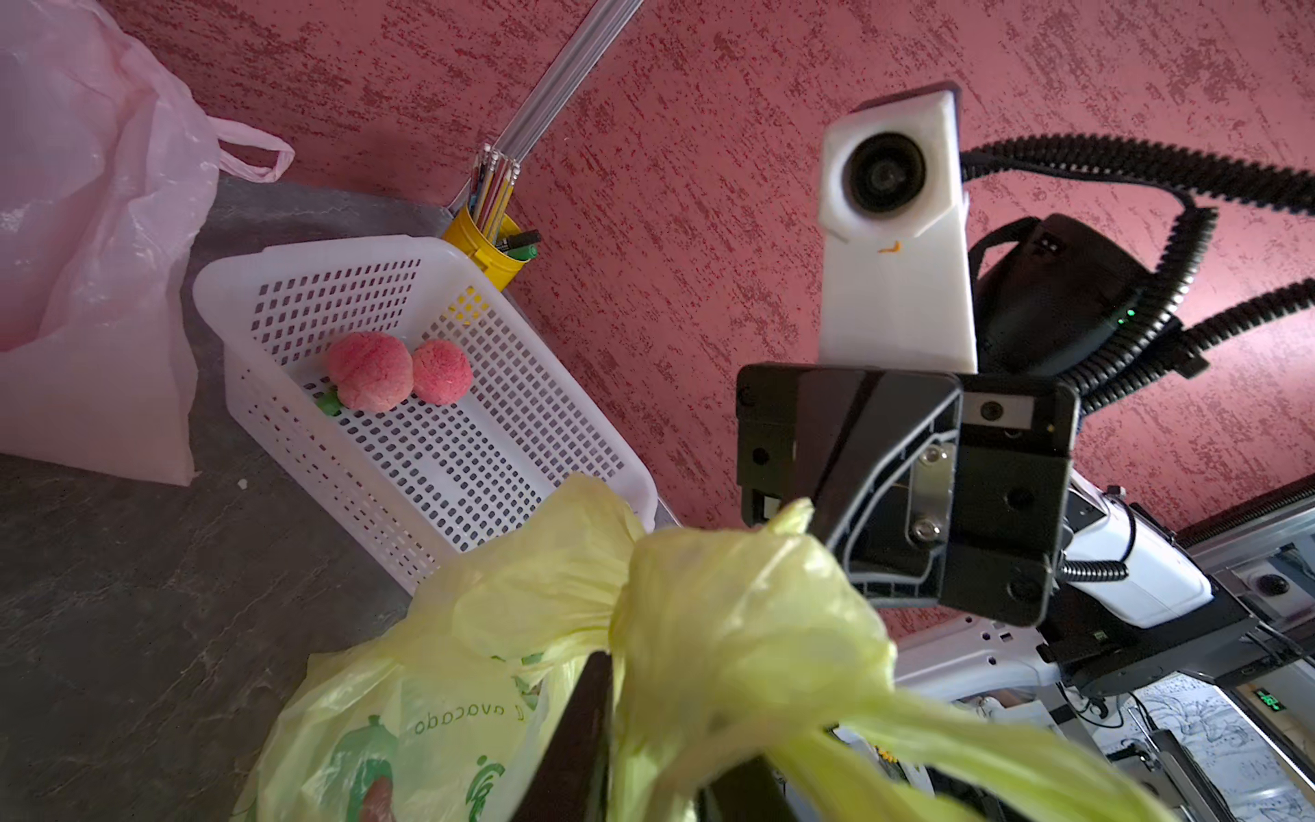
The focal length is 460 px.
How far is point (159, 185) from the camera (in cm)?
22.3
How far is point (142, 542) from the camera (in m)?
0.264
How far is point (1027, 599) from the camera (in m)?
0.134
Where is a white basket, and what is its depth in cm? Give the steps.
Pixel: (427, 477)
Edges: (315, 498), (520, 316)
Size in the image = sqrt((520 - 315)^2 + (498 - 316)^2) = 274 px
Actual size ≈ 24.6 cm
Depth = focal length * actual size / size in the image = 460 * 24.6 / 274 = 41.3 cm
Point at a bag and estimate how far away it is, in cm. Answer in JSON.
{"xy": [111, 155], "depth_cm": 22.2}
